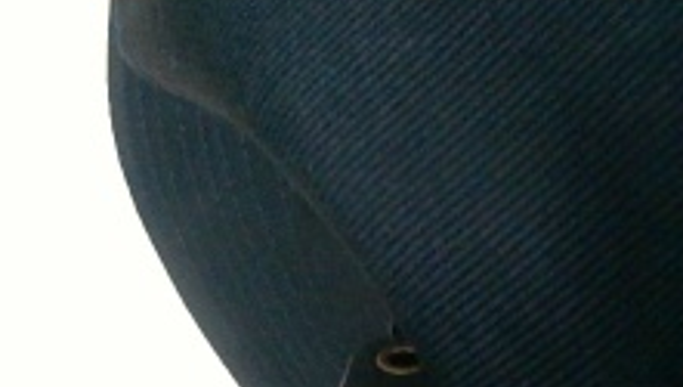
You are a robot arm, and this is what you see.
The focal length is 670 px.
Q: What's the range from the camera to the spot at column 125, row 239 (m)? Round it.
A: 0.23
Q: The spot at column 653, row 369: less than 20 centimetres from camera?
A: yep
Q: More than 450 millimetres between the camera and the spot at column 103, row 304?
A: nope
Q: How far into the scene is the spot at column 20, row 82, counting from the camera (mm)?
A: 235
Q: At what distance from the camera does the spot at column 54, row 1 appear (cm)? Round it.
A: 23
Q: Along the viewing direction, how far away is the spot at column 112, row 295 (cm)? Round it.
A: 23
